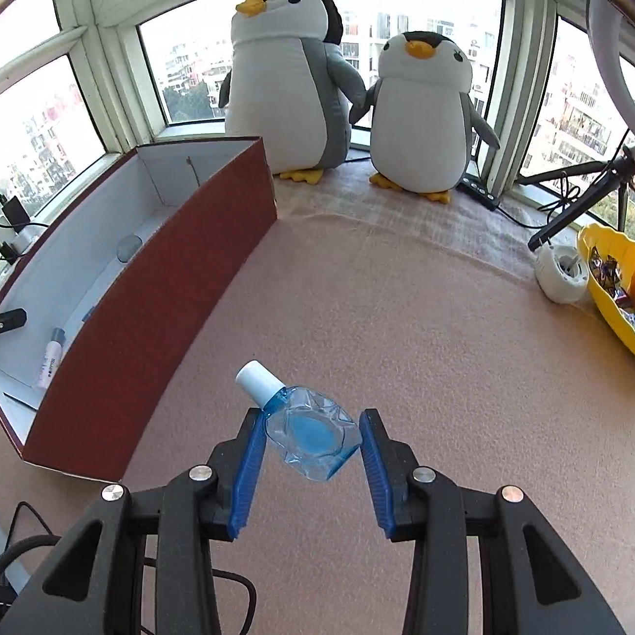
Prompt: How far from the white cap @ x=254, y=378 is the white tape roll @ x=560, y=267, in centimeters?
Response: 31.7 centimeters

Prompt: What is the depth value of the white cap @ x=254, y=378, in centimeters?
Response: 12.4 centimeters

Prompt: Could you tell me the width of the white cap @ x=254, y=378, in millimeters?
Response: 13 millimeters

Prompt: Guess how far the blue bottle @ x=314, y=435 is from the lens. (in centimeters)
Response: 10.7 centimeters

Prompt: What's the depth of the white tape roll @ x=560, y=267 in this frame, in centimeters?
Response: 22.9 centimeters

